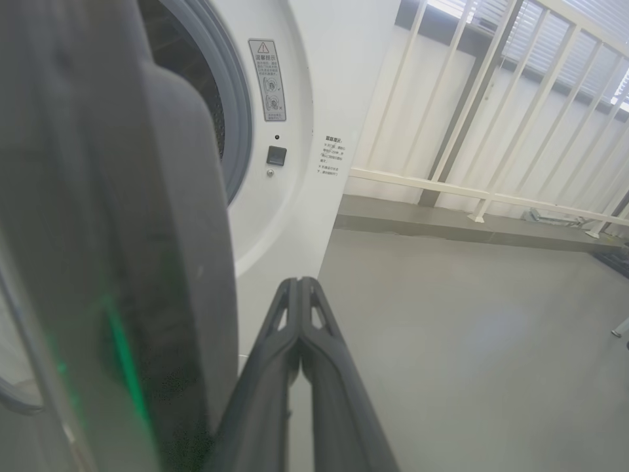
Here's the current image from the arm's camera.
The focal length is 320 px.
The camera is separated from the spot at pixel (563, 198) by 1.685 meters.
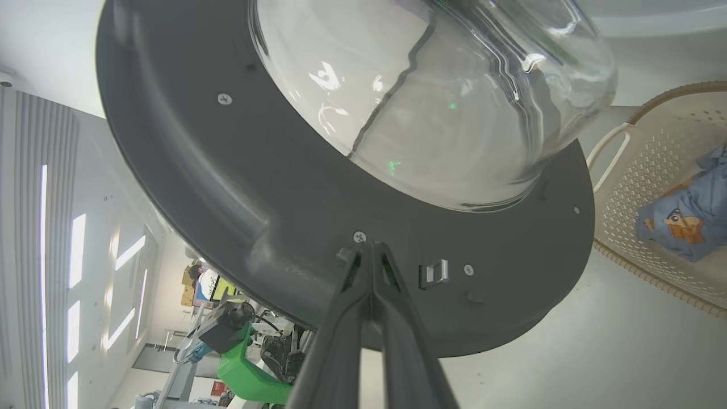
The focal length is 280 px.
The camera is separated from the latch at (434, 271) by 0.139 meters.
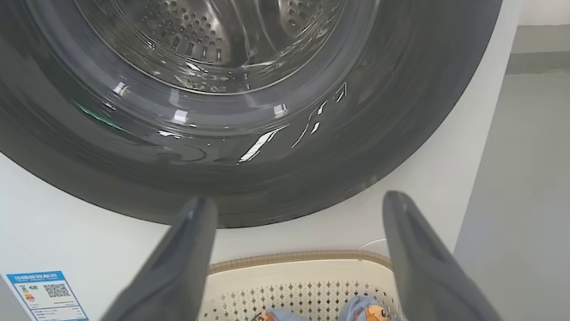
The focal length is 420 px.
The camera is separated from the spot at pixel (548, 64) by 1.239 meters.
